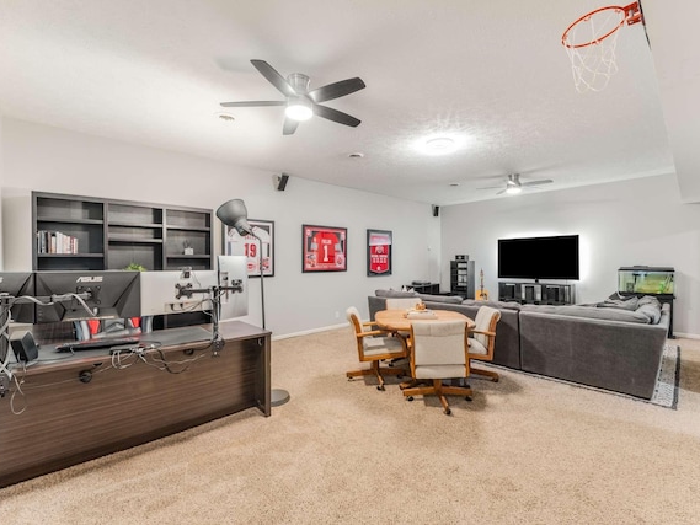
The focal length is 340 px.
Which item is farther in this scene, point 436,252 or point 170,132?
point 436,252

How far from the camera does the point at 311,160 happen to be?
4710 millimetres

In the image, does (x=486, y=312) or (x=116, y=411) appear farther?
(x=486, y=312)

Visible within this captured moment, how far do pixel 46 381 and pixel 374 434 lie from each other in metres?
2.12

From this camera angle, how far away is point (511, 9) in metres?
1.83

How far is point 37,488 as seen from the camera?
1.97m

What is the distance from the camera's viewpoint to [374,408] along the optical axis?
2892 mm

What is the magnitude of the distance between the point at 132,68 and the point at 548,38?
2.86 metres

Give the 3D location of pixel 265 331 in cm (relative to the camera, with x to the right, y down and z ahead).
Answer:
(-70, 58, 283)

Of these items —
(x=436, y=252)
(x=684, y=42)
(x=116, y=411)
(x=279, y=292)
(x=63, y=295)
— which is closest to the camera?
(x=684, y=42)

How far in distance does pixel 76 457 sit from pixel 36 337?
145cm

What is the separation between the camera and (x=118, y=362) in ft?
7.13

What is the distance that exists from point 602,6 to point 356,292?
5358 millimetres

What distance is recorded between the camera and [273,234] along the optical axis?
5357 mm

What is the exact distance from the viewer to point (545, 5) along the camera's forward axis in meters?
1.80

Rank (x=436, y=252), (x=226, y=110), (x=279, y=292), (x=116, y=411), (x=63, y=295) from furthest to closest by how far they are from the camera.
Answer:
(x=436, y=252), (x=279, y=292), (x=226, y=110), (x=116, y=411), (x=63, y=295)

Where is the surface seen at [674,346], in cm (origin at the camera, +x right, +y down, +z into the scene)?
(471, 121, 476)

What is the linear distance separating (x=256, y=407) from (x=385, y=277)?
4627 mm

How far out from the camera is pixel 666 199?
5316 millimetres

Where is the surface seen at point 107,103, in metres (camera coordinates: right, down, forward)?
(-2.16, -1.42, 3.06)

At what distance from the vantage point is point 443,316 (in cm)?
378

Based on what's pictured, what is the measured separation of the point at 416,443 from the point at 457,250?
6.29 m

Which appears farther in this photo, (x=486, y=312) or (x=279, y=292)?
(x=279, y=292)
